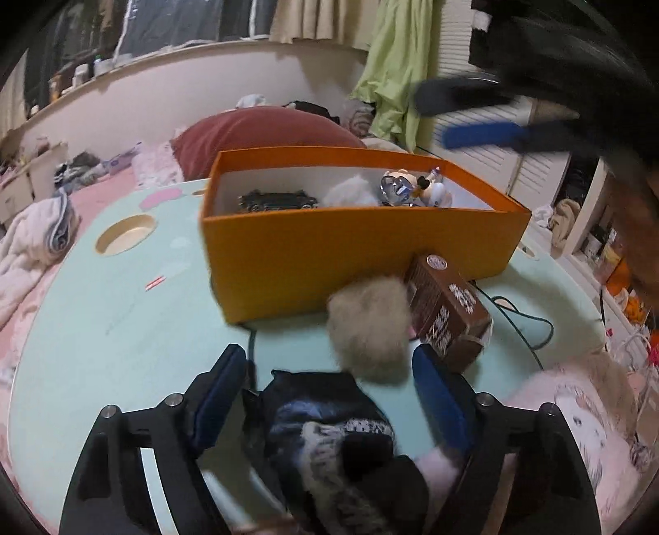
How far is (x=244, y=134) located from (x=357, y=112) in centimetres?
102.7

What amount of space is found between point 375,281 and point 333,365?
2.05 inches

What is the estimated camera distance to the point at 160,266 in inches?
7.00

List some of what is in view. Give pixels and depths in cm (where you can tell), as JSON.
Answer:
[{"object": "brown carton", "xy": [449, 313], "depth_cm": 11.8}, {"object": "red cushion", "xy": [264, 132], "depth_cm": 33.1}, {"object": "beige fluffy ball", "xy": [367, 325], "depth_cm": 12.1}, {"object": "orange box", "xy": [350, 255], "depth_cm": 13.4}, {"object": "table", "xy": [103, 313]}]

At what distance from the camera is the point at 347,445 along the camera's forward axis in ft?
0.231

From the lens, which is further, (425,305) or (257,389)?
(425,305)

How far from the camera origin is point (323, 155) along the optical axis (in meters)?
0.214

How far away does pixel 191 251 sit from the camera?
195 mm

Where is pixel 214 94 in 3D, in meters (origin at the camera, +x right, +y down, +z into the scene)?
(-0.610, -0.985, 0.974)

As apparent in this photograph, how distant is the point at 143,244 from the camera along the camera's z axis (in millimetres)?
198

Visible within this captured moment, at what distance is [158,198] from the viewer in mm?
270

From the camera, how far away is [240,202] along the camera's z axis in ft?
0.687

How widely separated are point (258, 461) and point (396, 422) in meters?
0.068

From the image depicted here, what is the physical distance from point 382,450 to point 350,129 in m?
1.364

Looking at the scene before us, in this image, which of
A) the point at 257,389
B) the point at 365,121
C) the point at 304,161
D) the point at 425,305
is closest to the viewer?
the point at 257,389

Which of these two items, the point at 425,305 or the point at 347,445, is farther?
the point at 425,305

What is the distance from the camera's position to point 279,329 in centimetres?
14.7

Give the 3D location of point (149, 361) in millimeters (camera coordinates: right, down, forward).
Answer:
(-107, 48, 117)
